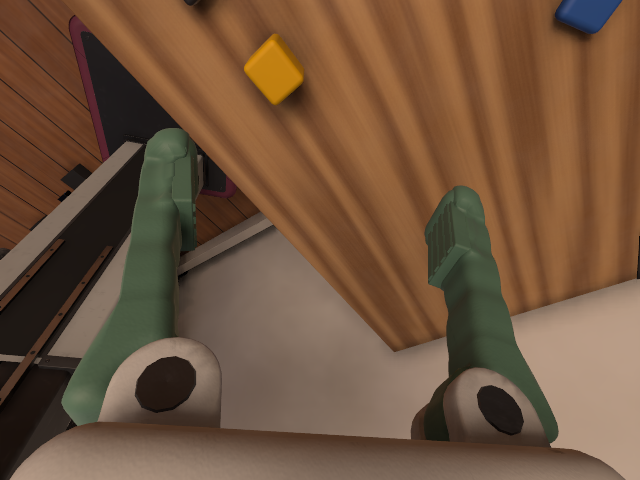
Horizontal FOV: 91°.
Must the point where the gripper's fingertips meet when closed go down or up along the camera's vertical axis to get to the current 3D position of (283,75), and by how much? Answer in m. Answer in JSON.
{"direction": "up", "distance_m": 0.120}

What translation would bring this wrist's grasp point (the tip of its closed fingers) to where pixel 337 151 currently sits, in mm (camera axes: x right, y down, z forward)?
(19, -79, 224)

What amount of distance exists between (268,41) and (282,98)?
0.146ft

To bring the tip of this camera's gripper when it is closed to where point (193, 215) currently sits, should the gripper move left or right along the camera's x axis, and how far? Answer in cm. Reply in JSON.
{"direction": "left", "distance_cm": 4.1}

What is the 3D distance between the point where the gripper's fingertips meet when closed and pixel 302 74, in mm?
189

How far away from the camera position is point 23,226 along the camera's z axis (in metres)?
1.36

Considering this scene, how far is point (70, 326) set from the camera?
1.483 ft

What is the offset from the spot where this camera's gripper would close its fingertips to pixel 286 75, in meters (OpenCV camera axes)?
(-0.030, -0.120, 0.136)

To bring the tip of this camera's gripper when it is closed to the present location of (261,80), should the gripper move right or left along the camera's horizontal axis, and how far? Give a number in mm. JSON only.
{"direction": "left", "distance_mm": 52}

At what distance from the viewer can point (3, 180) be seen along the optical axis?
3.969 feet

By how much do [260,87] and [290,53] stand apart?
0.04 meters

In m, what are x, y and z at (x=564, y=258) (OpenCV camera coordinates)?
(0.376, 0.028, 0.480)

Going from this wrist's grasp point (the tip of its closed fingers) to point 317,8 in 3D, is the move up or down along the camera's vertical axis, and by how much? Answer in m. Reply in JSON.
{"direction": "up", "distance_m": 0.178}

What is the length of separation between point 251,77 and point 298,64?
46mm

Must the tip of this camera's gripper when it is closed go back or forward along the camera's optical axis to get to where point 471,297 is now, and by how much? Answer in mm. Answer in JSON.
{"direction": "back", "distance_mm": 42}

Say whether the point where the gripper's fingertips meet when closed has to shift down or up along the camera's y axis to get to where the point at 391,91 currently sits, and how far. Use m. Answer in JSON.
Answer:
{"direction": "up", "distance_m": 0.128}

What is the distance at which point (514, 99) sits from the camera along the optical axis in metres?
0.32

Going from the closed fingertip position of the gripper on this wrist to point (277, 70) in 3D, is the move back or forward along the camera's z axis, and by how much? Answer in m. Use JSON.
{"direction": "forward", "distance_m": 0.134}

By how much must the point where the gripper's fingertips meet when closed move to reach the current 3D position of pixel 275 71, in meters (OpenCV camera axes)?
(-0.039, -0.122, 0.134)

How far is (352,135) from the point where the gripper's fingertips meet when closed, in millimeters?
234
